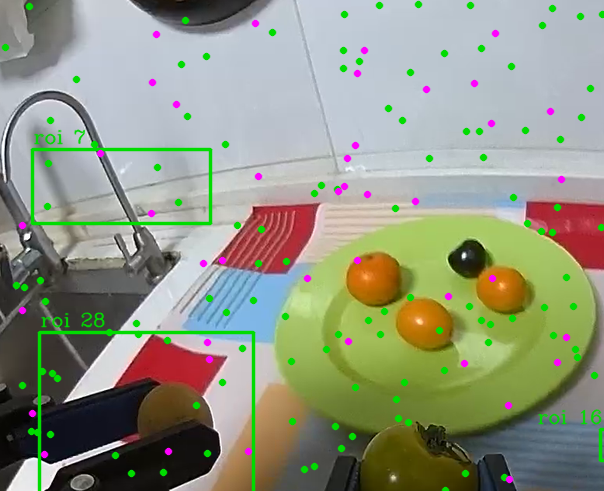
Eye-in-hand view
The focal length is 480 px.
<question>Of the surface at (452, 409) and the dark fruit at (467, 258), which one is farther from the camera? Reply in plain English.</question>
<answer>Of the pair the dark fruit at (467, 258) and the surface at (452, 409), the one farther out is the dark fruit at (467, 258).</answer>
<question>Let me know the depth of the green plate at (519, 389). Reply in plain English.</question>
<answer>From the viewpoint of this photo, the green plate at (519, 389) is 231mm away.</answer>
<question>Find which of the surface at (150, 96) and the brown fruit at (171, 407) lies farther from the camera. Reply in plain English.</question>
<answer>Between the surface at (150, 96) and the brown fruit at (171, 407), the object deeper in the scene is the surface at (150, 96).</answer>
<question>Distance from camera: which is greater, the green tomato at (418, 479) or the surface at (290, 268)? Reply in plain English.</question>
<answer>Out of the green tomato at (418, 479) and the surface at (290, 268), the one further from the camera is the surface at (290, 268).</answer>
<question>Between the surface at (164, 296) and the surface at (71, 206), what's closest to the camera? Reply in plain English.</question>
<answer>Between the surface at (164, 296) and the surface at (71, 206), the lens is nearest to the surface at (164, 296).</answer>
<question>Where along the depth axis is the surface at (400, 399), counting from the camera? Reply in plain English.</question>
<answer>The camera is separated from the surface at (400, 399) by 259mm.</answer>
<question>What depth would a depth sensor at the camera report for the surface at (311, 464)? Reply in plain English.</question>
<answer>From where the picture was taken, the surface at (311, 464) is about 254mm away.</answer>
